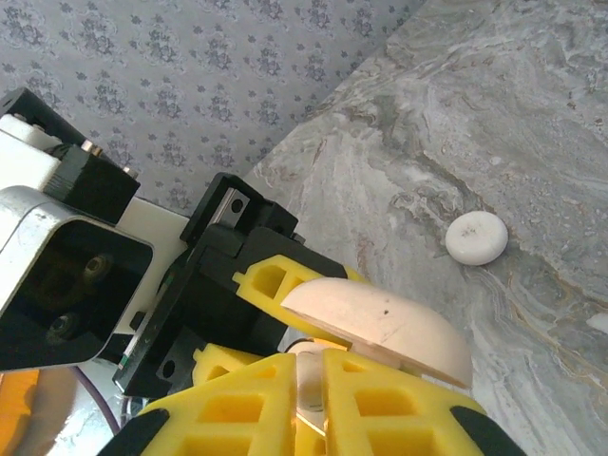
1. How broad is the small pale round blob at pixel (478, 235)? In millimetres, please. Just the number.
48
